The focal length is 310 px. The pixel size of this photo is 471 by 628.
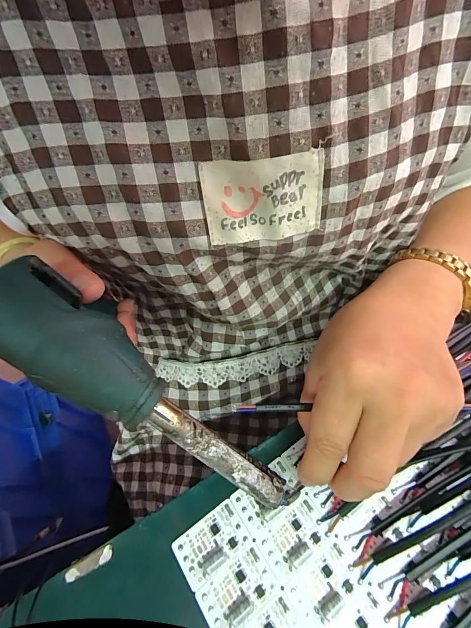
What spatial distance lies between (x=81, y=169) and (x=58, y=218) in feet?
0.10

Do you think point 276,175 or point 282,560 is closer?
point 276,175

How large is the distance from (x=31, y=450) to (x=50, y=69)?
0.71 meters

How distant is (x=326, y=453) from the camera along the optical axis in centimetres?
15.3

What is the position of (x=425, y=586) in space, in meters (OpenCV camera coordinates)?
(0.100, 0.144, 0.163)

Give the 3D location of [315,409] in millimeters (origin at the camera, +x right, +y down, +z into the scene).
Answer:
(41, 49, 157)

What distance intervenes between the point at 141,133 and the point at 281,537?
0.22m

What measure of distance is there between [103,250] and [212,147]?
0.270 feet

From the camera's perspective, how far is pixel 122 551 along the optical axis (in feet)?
0.56

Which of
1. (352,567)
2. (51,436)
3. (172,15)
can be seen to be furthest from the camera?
(51,436)

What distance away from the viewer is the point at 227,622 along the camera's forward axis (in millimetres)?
155

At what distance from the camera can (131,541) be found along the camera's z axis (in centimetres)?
17.3

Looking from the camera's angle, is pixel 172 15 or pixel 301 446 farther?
pixel 301 446

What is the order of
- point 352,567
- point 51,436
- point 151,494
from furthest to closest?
point 51,436 > point 151,494 > point 352,567

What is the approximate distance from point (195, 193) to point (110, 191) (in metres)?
0.04

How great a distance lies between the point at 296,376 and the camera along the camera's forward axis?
296 millimetres

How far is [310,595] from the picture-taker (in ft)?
0.53

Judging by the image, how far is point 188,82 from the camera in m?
0.13

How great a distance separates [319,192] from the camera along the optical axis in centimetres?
15.2

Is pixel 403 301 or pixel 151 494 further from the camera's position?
pixel 151 494

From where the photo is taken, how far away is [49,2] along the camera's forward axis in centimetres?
12.0

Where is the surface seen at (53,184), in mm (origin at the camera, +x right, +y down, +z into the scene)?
(-89, -63, 150)

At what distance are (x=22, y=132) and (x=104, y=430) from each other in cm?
101.2
